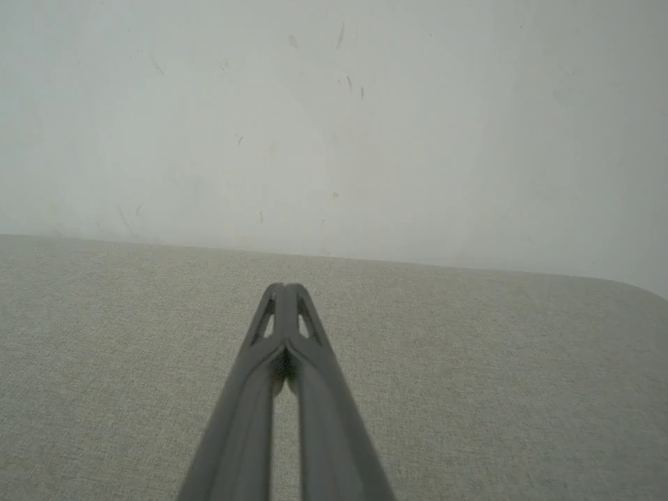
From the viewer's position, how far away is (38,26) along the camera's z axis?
17.01 inches

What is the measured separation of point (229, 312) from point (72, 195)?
1.596 ft

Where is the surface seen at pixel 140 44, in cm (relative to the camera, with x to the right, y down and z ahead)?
(-27.3, -29.3, 44.8)

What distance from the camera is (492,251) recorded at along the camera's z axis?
24.02 inches

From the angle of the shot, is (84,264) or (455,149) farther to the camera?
(455,149)

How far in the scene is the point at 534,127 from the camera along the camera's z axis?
50.3 cm

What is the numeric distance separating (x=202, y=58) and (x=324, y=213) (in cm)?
29.3

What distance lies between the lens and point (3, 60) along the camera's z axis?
0.453 m

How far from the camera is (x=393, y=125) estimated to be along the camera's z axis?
505 mm

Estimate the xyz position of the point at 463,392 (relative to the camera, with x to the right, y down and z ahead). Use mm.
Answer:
(96, 107, 272)

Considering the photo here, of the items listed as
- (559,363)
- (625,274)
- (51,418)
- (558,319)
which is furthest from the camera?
(625,274)

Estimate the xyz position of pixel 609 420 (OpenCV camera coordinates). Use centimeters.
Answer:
(19.8, 12.3, 26.7)

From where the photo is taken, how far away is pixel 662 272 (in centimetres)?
62.1

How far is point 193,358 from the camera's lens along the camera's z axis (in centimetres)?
26.6

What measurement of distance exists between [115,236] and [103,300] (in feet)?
1.190

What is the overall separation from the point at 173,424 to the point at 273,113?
424 millimetres

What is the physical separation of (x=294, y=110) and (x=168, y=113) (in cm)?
19.7

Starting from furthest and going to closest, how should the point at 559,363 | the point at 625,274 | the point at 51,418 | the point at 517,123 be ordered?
the point at 625,274 → the point at 517,123 → the point at 559,363 → the point at 51,418

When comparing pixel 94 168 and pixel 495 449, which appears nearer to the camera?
pixel 495 449

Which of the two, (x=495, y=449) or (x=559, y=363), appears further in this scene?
(x=559, y=363)

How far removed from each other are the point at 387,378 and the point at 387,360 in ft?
0.066

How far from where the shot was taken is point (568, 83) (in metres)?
0.473

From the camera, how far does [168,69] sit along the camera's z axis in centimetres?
46.4
